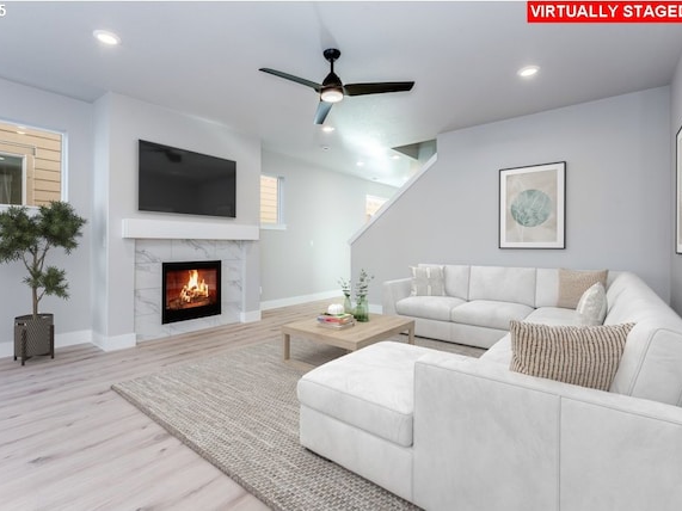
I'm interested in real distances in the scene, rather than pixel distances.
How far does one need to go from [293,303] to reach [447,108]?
14.0 ft

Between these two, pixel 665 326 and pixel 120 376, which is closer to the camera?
pixel 665 326

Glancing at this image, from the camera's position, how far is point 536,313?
3.65 meters

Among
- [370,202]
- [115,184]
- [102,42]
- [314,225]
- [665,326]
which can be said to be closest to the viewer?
[665,326]

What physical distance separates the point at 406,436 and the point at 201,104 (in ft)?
13.4

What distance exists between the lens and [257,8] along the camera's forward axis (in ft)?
8.08

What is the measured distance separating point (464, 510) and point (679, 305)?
3.08m

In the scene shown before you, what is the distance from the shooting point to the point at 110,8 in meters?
2.43

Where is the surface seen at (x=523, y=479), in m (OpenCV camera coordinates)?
(0.62, 0.76, 1.24)

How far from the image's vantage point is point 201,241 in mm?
4800

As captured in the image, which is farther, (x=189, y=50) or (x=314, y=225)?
(x=314, y=225)

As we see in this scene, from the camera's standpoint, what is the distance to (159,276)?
4327 millimetres

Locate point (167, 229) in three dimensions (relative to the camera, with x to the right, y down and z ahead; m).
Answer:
(-2.07, -0.31, 4.25)

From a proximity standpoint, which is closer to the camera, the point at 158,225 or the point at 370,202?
the point at 158,225

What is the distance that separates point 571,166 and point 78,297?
5.89 m

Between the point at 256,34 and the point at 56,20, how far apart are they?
1420 mm

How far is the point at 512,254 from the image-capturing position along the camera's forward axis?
4.71 m

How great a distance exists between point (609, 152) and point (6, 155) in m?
6.45

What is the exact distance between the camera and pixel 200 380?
295 cm

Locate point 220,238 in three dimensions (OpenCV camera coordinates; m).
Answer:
(-1.63, -0.23, 4.82)

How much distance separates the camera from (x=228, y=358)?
350 centimetres

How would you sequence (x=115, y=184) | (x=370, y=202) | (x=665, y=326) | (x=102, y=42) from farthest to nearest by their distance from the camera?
(x=370, y=202) > (x=115, y=184) > (x=102, y=42) > (x=665, y=326)

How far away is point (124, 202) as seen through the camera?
13.0 ft
